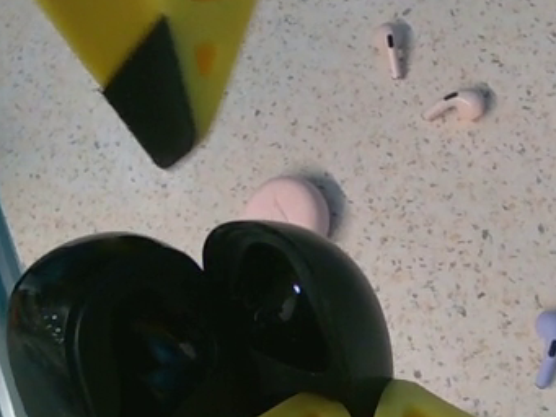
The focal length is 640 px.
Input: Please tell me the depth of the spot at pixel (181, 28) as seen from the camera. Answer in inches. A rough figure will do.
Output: 4 in.
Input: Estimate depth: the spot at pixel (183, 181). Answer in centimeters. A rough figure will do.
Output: 40 cm.
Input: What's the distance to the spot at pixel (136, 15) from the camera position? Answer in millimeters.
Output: 102 mm.
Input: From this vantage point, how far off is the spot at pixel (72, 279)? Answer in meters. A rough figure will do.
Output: 0.08 m.
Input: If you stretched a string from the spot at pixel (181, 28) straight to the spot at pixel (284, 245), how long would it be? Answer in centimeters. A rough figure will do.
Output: 4 cm.
